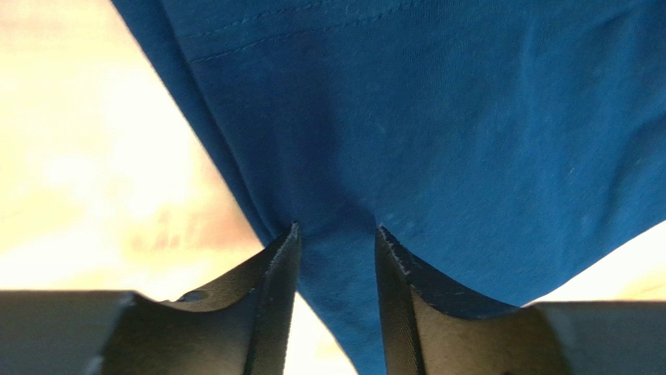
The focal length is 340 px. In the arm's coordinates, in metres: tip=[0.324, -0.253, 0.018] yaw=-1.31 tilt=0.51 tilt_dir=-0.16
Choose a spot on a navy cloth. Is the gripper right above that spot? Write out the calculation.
Navy cloth: pixel (451, 121)
Where the gripper would land: (334, 229)
Offset right in the picture ≈ 0.050 m
Offset up in the picture ≈ 0.047 m
Picture right, in the arm's axes = (cos(yaw), sin(yaw)) = (cos(-1.31), sin(-1.31)) = (0.258, -0.966)
Picture up, in the arm's axes = (-sin(yaw), cos(yaw)) = (0.966, 0.258)
Move = offset right × picture right + offset up × picture up = 0.050 × (0.258, -0.966) + 0.047 × (0.966, 0.258) = (0.058, -0.036) m
Target = tip + move = (0.324, -0.253) + (0.058, -0.036) = (0.382, -0.289) m
Length of the move = √(0.058² + (-0.036)²) = 0.068 m
Lined up (within 0.02 m)? 0.068 ≥ 0.02, so no
